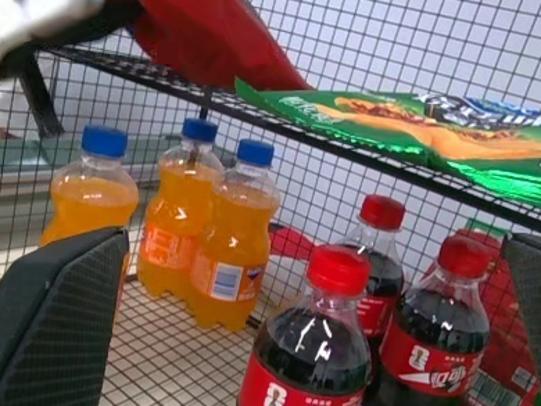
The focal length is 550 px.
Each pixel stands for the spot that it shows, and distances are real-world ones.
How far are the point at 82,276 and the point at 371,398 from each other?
0.331 m

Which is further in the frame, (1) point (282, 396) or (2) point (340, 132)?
(1) point (282, 396)

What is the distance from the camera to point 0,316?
0.065 m

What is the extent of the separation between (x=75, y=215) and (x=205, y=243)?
115mm

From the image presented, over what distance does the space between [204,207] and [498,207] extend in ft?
0.941

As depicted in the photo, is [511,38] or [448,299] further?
[511,38]

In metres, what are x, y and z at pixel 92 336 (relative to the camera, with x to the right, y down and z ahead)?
(-0.027, 0.020, 0.083)

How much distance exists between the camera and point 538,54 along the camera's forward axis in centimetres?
68.2

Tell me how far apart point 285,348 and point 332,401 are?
35mm

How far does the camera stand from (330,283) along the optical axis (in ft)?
0.864

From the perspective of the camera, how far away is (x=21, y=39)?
7.39 inches

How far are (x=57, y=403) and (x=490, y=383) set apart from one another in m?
0.420

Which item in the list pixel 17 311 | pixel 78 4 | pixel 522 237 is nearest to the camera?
pixel 17 311

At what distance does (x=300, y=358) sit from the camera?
262 mm

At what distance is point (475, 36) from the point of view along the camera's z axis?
73.2cm

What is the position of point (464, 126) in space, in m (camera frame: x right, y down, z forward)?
(0.100, -0.039, 0.284)

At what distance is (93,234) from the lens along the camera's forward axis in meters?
0.089

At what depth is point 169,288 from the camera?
0.480 m

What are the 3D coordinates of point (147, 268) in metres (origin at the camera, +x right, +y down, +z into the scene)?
(-0.108, 0.058, 0.481)

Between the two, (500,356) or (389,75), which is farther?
(389,75)

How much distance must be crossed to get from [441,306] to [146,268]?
260 millimetres

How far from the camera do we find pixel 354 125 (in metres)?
0.229

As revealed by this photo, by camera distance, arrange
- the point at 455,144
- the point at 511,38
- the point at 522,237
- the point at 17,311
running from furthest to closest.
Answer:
the point at 511,38
the point at 455,144
the point at 522,237
the point at 17,311
